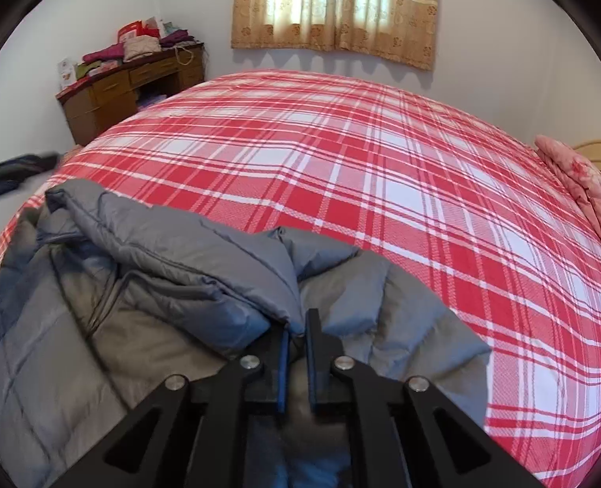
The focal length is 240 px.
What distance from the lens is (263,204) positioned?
20.8 cm

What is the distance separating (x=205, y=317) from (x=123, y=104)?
1718mm

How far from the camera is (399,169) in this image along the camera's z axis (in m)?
0.254

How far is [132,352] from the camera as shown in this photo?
3.87 inches

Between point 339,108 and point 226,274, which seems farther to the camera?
point 339,108

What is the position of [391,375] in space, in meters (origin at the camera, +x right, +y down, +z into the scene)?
(0.047, 0.066, 0.104)

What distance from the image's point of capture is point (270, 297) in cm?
9.9

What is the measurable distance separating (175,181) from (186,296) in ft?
0.583

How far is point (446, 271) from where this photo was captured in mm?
170

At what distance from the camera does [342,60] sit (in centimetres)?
147.3

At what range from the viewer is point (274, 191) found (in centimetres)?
21.8

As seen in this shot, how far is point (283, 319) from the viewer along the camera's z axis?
9.8 cm

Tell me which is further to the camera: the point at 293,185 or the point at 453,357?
the point at 293,185

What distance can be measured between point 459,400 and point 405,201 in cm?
18.2

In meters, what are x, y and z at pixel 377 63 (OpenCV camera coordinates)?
(0.586, -1.384, 1.401)

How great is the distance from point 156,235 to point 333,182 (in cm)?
17.0

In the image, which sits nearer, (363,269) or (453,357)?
(453,357)

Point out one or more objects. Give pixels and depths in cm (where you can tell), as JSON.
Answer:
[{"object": "pink pillow", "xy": [579, 187]}, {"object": "grey padded jacket", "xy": [153, 301], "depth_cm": 11.2}, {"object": "curtained window", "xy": [335, 21]}, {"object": "brown wooden desk", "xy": [118, 96], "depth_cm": 98.4}]
